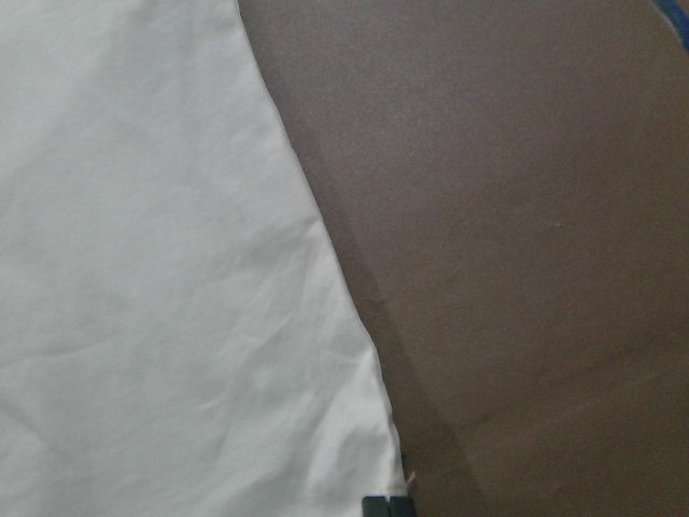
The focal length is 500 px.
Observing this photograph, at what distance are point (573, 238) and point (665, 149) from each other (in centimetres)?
5.2

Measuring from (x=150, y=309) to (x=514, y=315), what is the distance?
140 millimetres

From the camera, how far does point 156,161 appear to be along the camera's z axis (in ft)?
0.716

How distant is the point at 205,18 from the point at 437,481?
0.737 ft

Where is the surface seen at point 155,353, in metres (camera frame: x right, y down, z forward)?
(-0.074, 0.038, 0.193)

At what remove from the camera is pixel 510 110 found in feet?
0.671

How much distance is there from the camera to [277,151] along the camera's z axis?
0.211 meters

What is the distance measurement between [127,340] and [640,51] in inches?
9.41

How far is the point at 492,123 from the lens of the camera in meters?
0.204

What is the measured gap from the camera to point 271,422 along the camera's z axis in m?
0.179

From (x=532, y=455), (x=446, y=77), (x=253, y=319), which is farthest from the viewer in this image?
(x=446, y=77)

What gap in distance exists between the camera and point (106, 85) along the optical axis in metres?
0.234

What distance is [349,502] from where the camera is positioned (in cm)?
16.7

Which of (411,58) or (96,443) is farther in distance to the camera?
(411,58)

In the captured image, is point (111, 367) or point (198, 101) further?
point (198, 101)

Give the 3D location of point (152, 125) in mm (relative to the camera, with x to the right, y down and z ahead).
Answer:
(-87, -59, 224)

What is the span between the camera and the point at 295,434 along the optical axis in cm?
17.7

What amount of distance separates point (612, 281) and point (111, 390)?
0.192 metres

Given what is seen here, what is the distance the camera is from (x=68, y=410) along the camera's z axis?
192 millimetres

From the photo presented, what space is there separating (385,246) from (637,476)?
0.115 m

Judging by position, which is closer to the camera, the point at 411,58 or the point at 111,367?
the point at 111,367

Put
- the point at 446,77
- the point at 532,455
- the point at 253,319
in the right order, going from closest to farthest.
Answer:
1. the point at 532,455
2. the point at 253,319
3. the point at 446,77

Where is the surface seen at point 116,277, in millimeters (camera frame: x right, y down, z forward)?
(-94, 8, 205)
